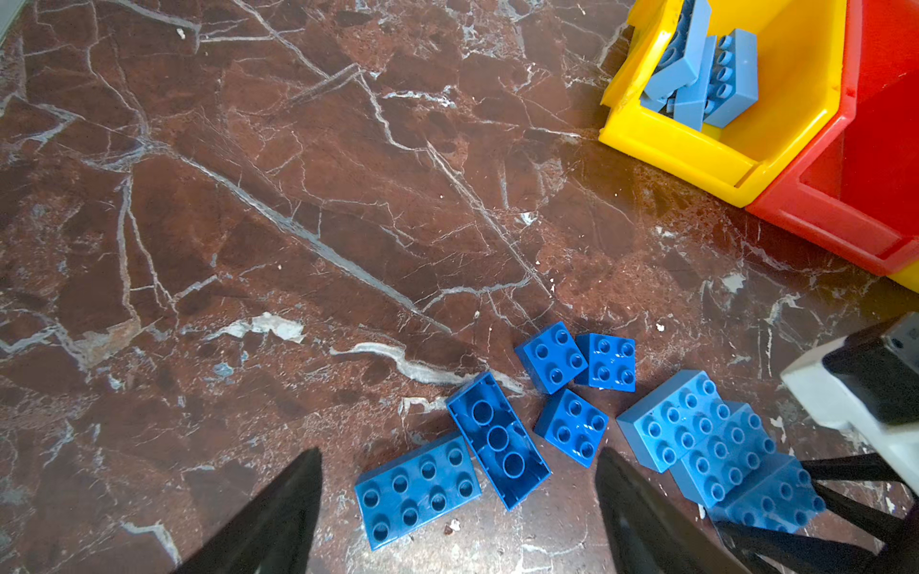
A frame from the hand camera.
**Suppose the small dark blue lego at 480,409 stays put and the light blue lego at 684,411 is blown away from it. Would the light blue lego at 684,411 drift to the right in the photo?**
yes

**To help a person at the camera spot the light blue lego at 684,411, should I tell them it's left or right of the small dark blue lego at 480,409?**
right

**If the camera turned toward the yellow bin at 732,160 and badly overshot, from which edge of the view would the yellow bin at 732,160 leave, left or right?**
left

